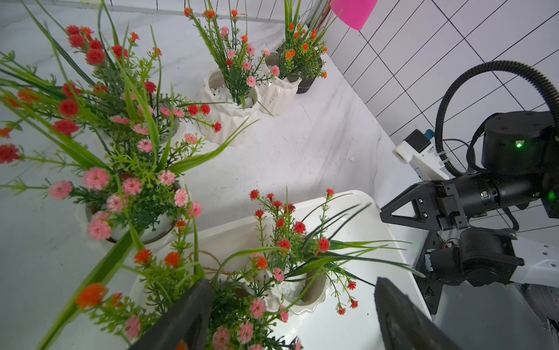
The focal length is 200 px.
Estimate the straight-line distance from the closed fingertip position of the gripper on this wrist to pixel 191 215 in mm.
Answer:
86

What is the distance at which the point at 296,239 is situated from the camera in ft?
0.591

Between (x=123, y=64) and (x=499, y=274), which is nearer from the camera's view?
(x=123, y=64)

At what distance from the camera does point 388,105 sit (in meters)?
0.655

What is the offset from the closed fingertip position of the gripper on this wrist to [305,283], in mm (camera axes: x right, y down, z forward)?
(21, 74, 145)

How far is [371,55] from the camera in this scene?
0.639 meters

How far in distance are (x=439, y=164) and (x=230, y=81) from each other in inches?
12.96

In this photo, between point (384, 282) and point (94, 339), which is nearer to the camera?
point (384, 282)

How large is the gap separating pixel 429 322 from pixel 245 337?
0.404ft

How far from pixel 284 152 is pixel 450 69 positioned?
51.3 cm

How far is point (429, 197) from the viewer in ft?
0.954

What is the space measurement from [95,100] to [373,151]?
55.9cm

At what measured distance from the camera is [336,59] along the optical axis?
721mm

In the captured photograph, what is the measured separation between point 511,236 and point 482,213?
0.148 m

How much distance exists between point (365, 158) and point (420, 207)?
0.762 ft

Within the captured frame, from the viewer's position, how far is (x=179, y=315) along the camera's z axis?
7.4cm

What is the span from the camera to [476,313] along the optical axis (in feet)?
1.516

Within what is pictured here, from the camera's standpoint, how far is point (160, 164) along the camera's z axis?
0.475 ft

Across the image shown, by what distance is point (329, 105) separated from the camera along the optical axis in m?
0.541

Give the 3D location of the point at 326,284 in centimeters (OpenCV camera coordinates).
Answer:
(4.4, 11.9, 22.9)

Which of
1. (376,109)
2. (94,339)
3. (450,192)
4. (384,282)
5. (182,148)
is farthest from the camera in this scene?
(376,109)

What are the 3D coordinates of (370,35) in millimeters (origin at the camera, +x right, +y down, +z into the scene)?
(261, -417, 623)

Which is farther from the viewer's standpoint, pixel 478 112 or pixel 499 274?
pixel 478 112

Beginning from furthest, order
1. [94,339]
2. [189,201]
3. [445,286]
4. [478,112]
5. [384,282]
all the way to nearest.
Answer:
[478,112] > [445,286] > [94,339] > [189,201] > [384,282]

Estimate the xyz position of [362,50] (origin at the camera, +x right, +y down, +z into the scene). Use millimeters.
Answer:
(247, -390, 653)

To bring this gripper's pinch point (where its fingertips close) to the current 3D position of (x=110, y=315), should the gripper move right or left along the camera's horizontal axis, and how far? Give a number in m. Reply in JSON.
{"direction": "left", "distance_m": 0.094}

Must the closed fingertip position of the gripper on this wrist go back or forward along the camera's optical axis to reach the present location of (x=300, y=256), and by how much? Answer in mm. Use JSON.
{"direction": "forward", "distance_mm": 102}
